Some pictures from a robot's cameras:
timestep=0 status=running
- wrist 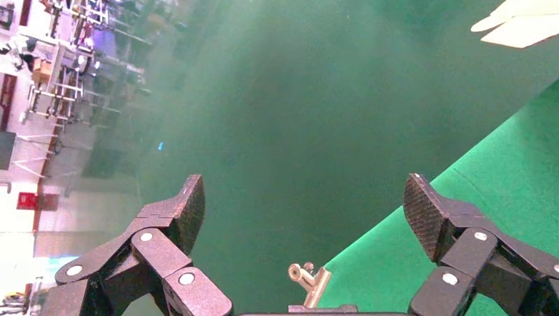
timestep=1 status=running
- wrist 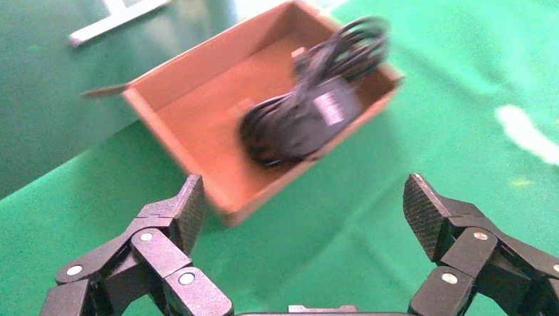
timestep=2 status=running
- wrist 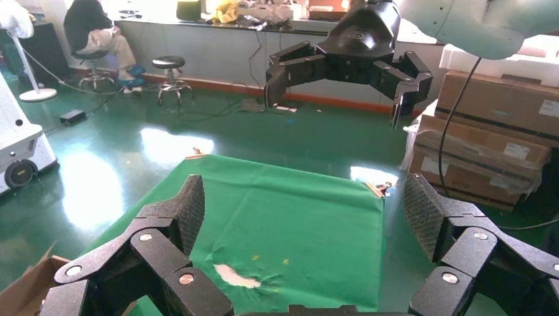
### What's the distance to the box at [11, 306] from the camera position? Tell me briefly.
The depth at the box at [11, 306] is 50.7 cm.

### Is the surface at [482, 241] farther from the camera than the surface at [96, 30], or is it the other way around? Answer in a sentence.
Looking at the surface at [482, 241] and the surface at [96, 30], the one further back is the surface at [96, 30].

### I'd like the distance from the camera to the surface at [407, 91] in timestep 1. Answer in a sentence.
The surface at [407, 91] in timestep 1 is at a depth of 40.3 cm.

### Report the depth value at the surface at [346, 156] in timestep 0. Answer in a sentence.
The surface at [346, 156] in timestep 0 has a depth from the camera of 51.9 cm.

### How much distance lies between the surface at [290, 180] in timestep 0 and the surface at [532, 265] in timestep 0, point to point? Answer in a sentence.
As the crow flies, the surface at [290, 180] in timestep 0 to the surface at [532, 265] in timestep 0 is 51.9 cm.

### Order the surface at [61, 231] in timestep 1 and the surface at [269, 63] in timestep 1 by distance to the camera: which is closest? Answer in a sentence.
The nearer to the camera, of the surface at [61, 231] in timestep 1 and the surface at [269, 63] in timestep 1, is the surface at [61, 231] in timestep 1.

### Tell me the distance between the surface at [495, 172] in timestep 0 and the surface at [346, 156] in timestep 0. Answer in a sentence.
Measured in 3D, the distance from the surface at [495, 172] in timestep 0 to the surface at [346, 156] in timestep 0 is 23.4 cm.

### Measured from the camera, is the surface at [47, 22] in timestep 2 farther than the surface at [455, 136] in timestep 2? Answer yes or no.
yes

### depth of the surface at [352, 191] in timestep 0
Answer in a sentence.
The z-distance from the camera to the surface at [352, 191] in timestep 0 is 50.2 cm.

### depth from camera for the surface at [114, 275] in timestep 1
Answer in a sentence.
The distance between the lens and the surface at [114, 275] in timestep 1 is 9.5 cm.

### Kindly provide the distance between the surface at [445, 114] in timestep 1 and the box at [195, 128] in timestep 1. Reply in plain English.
Straight-line distance, the surface at [445, 114] in timestep 1 to the box at [195, 128] in timestep 1: 30.8 cm.

